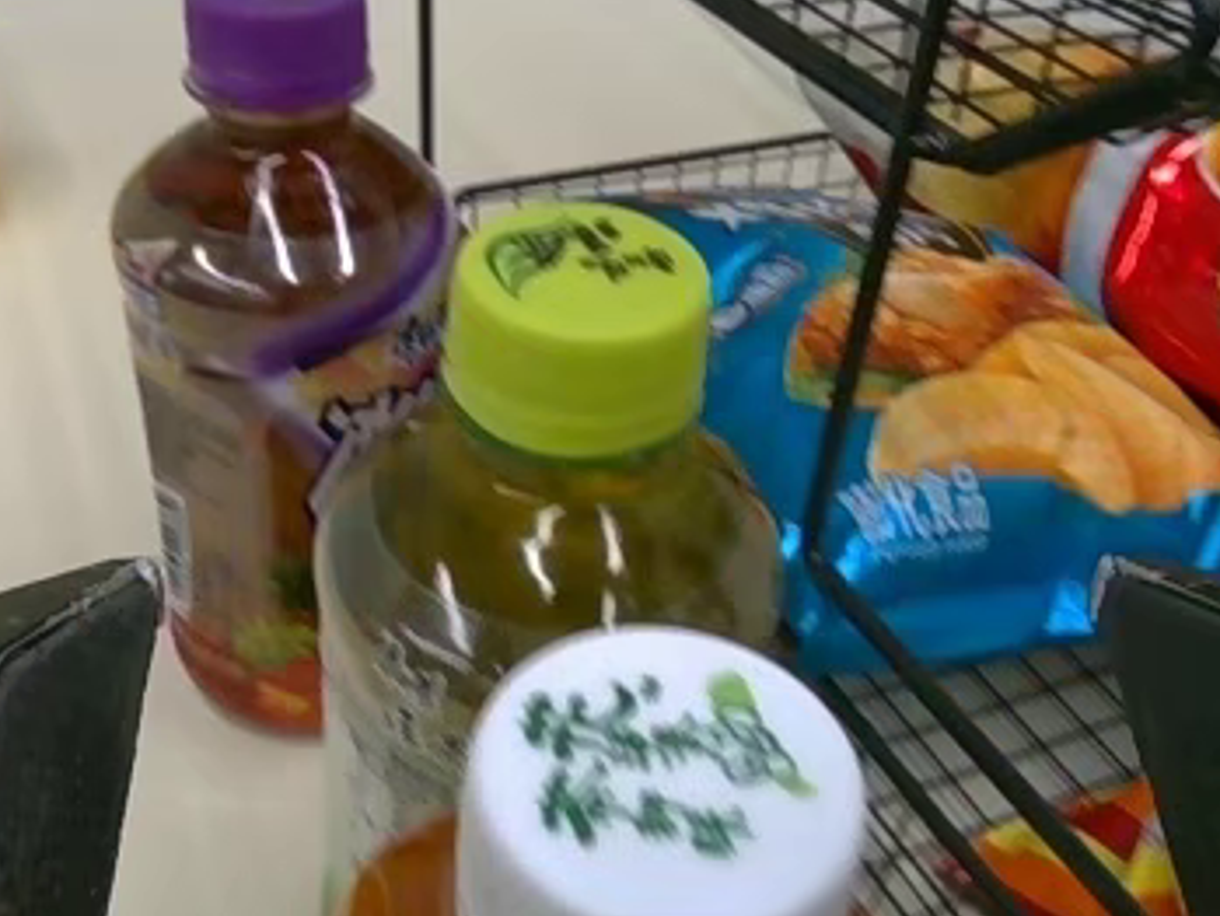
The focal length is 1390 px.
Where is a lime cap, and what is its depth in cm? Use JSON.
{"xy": [575, 302], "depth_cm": 15.3}
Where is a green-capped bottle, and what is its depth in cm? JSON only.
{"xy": [561, 501], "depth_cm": 16.2}
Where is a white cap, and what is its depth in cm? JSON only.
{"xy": [662, 826], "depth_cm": 8.9}
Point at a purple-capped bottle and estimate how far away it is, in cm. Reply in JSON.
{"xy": [281, 232], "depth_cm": 23.0}
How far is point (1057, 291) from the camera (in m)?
0.30
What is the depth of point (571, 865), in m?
0.09
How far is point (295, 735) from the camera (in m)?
0.30
